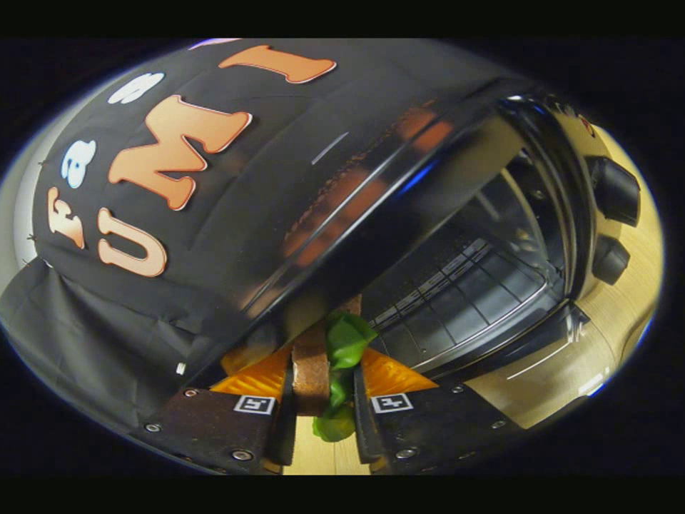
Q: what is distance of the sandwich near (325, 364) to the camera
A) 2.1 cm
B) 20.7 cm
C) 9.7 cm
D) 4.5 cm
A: C
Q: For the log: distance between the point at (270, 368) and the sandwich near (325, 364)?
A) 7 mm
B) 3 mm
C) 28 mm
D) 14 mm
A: C
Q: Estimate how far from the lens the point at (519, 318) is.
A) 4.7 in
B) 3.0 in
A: A
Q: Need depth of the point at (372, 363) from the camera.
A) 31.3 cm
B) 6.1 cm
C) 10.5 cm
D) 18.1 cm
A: C
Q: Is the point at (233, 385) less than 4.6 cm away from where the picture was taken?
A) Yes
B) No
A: B
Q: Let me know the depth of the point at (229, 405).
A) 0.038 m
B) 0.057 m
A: B
